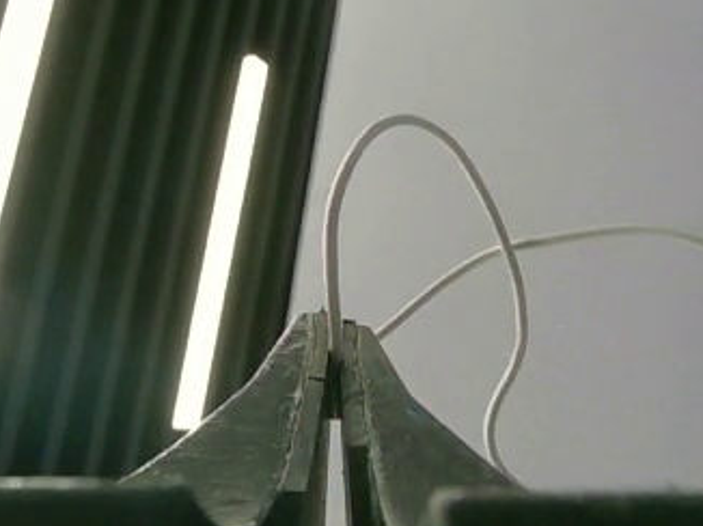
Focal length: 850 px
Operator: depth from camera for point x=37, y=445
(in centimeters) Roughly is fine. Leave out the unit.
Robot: 203
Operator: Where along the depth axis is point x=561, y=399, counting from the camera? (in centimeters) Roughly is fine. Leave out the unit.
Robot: 71
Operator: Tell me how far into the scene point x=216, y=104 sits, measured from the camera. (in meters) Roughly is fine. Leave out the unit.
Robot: 2.52
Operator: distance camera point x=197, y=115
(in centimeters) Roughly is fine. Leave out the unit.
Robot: 245
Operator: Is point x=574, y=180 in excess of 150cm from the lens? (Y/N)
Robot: N
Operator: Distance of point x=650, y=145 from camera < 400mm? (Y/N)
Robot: N
